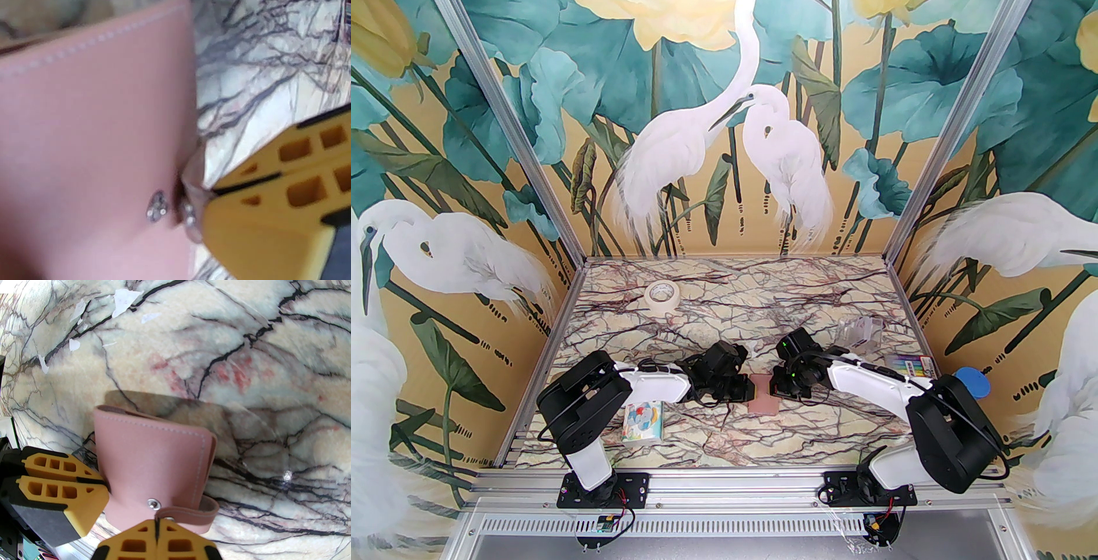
<question>Depth estimate for pixel (37,70), please.</question>
<answer>0.072 m</answer>
<question>Pixel (169,211) to the card holder at pixel (56,141), how far?</question>
<answer>0.055 m</answer>
<question>how far is pixel (60,263) from pixel (324,186) in real life</question>
<answer>0.064 m</answer>
<question>How far is the card holder at pixel (56,141) from me, looking through this camera?</question>
<answer>0.080 m</answer>
<question>the depth at pixel (60,263)?</question>
<answer>0.091 m</answer>
<question>How do pixel (169,211) and pixel (18,28) compare, which is closer to the camera?</question>
<answer>pixel (18,28)</answer>
<question>How far is pixel (324,186) from me, looking through this camera?</question>
<answer>0.100 m</answer>
